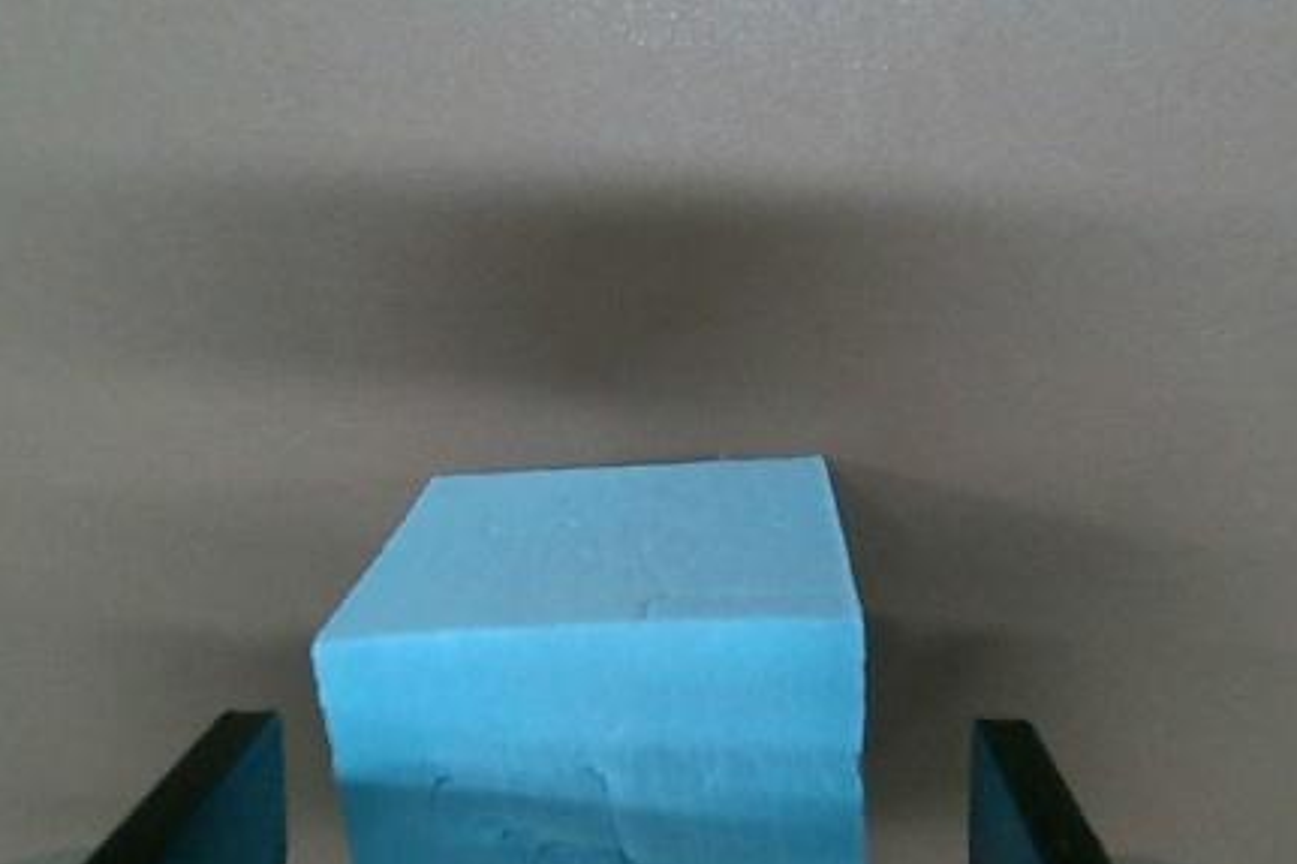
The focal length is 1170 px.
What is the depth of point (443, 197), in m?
0.173
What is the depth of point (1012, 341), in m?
0.177
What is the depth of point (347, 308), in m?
0.177
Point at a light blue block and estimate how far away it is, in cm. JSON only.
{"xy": [591, 675], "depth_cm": 12.9}
